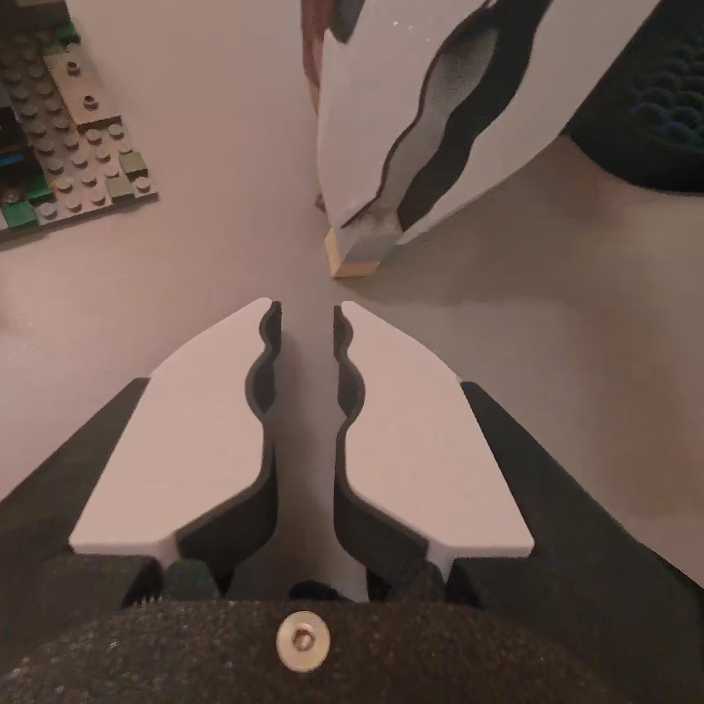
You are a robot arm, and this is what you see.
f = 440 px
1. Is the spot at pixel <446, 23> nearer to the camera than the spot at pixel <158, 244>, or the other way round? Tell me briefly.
The spot at pixel <446, 23>, by the look of it.
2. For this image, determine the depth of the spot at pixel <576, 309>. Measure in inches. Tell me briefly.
8 inches or so.
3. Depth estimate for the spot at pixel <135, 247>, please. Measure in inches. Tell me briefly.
Around 6 inches.
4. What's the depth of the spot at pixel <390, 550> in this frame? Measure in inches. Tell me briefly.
Depth: 3 inches.
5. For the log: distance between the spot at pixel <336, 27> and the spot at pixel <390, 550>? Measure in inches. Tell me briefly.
4 inches
